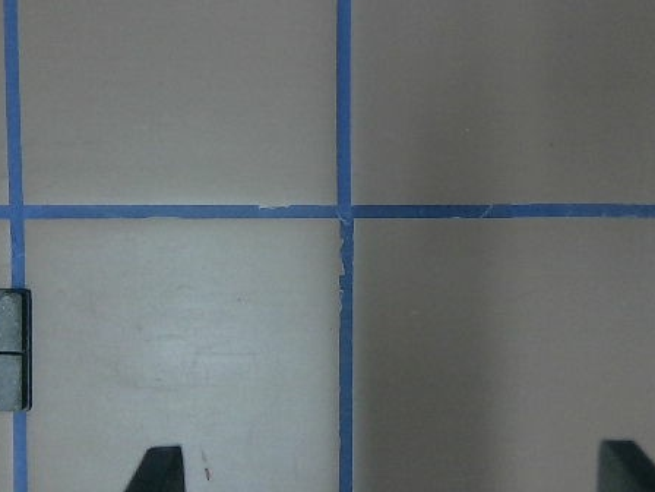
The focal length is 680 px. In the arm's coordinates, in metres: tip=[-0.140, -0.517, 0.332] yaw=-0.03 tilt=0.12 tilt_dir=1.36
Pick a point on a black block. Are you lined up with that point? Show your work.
Black block: pixel (2, 349)
Where the gripper would land: (346, 292)
Gap right in the image: about -0.249 m
Gap up in the image: about -0.034 m
Image right, in the arm's axes = (cos(yaw), sin(yaw)) = (cos(-0.03), sin(-0.03)) = (1.000, -0.030)
Image up, in the arm's axes = (-sin(yaw), cos(yaw)) = (0.030, 1.000)
Move = gap right * image right + gap up * image up = -0.249 * (1.000, -0.030) + (-0.034) * (0.030, 1.000) = (-0.250, -0.027) m
New position = tip + move = (-0.140, -0.517) + (-0.250, -0.027) = (-0.390, -0.544) m
Length of the move = sqrt((-0.250)^2 + (-0.027)^2) = 0.251 m
Lined up (within 0.02 m)? 0.251 >= 0.02, so no
